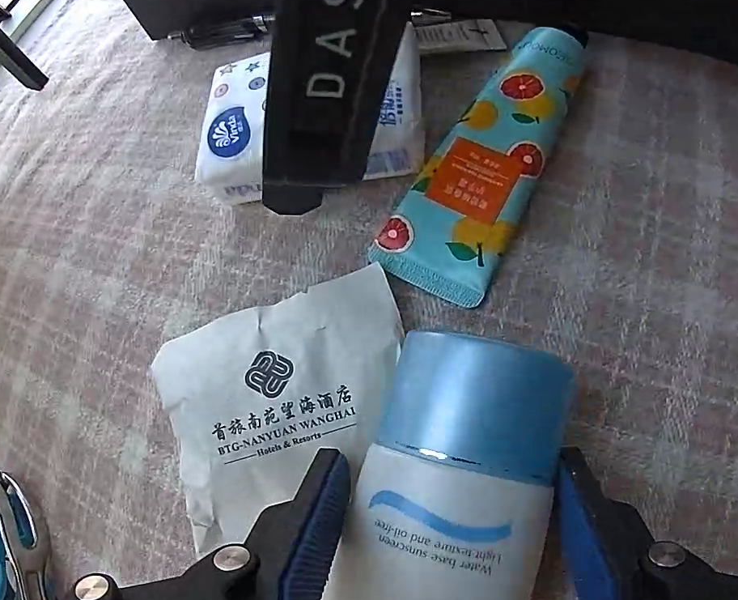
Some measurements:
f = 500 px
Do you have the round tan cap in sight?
No.
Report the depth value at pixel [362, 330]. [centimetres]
13.4 cm.
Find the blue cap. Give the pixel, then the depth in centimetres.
[480, 404], 9.8 cm
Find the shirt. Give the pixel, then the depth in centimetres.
Shirt not visible.
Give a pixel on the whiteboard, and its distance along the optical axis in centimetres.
Not in frame.
